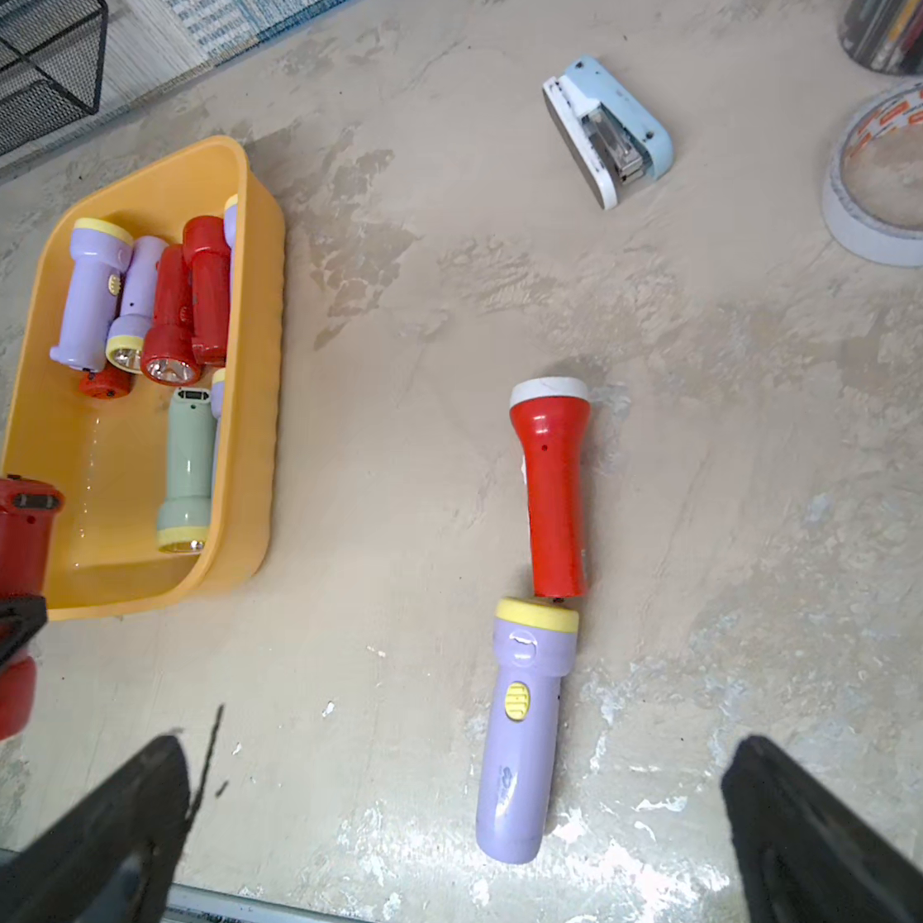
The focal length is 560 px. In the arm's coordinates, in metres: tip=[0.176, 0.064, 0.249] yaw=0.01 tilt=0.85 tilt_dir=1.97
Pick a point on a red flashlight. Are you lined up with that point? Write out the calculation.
Red flashlight: pixel (549, 407)
Where the gripper would land if it went straight down: (635, 691)
Gap right in the image ~ -0.030 m
Gap up in the image ~ 0.141 m
Image right, in the arm's axes = (cos(yaw), sin(yaw)) = (cos(0.01), sin(0.01)) = (1.000, 0.010)
Image up, in the arm's axes = (-sin(yaw), cos(yaw)) = (-0.010, 1.000)
Move = gap right * image right + gap up * image up = -0.030 * (1.000, 0.010) + 0.141 * (-0.010, 1.000) = (-0.031, 0.141) m
New position = tip + move = (0.176, 0.064) + (-0.031, 0.141) = (0.145, 0.205) m
Length of the move = sqrt((-0.031)**2 + 0.141**2) = 0.144 m
Lined up (within 0.02 m)? 0.144 >= 0.02, so no
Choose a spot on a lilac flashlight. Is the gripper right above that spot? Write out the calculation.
Lilac flashlight: pixel (532, 627)
Where the gripper would land if it went straight down: (635, 691)
Gap right in the image ~ -0.044 m
Gap up in the image ~ 0.029 m
Image right, in the arm's axes = (cos(yaw), sin(yaw)) = (cos(0.01), sin(0.01)) = (1.000, 0.010)
Image up, in the arm's axes = (-sin(yaw), cos(yaw)) = (-0.010, 1.000)
Move = gap right * image right + gap up * image up = -0.044 * (1.000, 0.010) + 0.029 * (-0.010, 1.000) = (-0.044, 0.029) m
New position = tip + move = (0.176, 0.064) + (-0.044, 0.029) = (0.132, 0.093) m
Length of the move = sqrt((-0.044)**2 + 0.029**2) = 0.053 m
Lined up (within 0.02 m)? 0.053 >= 0.02, so no
